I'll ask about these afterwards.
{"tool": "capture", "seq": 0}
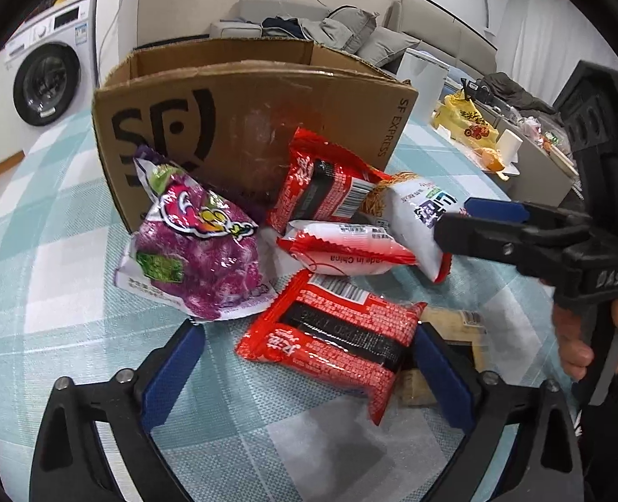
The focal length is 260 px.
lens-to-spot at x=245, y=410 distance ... 11.0 cm
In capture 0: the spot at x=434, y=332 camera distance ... 10.1 cm
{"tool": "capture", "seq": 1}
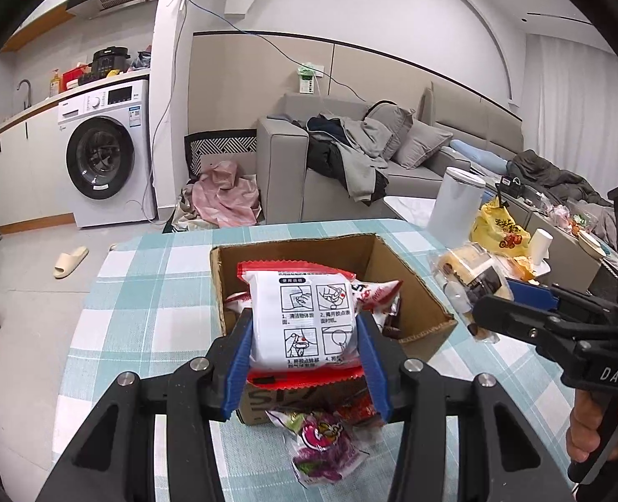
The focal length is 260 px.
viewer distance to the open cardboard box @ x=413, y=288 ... 27.3 cm
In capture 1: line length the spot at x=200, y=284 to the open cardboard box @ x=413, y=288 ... 31.6 cm
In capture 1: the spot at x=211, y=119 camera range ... 177.8 cm
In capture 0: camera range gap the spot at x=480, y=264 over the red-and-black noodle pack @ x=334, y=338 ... 9.0 cm
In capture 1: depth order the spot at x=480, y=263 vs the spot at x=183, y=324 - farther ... The spot at x=183, y=324
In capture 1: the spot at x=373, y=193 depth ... 143.6 cm
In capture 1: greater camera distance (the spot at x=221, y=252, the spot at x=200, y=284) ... The spot at x=200, y=284
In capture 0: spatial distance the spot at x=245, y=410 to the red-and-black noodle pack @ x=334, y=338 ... 6.0 cm
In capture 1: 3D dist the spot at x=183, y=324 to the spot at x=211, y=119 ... 197.3 cm
